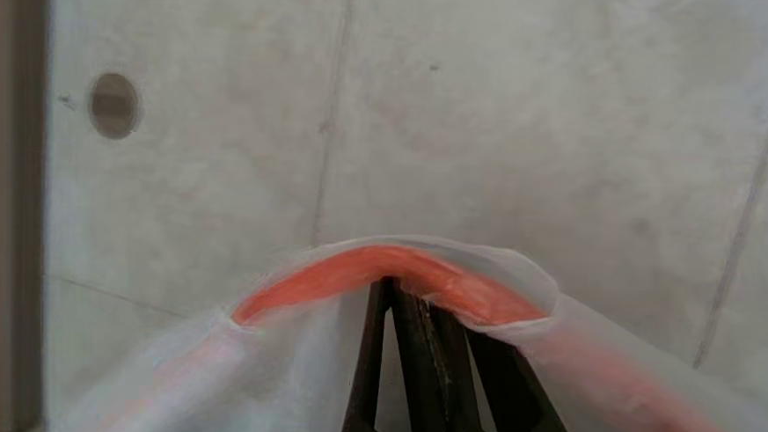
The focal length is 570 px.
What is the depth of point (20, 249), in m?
0.58
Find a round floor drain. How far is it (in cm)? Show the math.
Pixel: (114, 100)
Opposite edges: (113, 73), (113, 138)
Apparent size = 138 - 73 = 65 px
True size ≈ 6.0 cm
Depth = focal length × true size / apparent size = 570 × 6.0 / 65 = 52.6 cm
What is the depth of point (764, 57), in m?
0.35
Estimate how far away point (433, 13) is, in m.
0.42
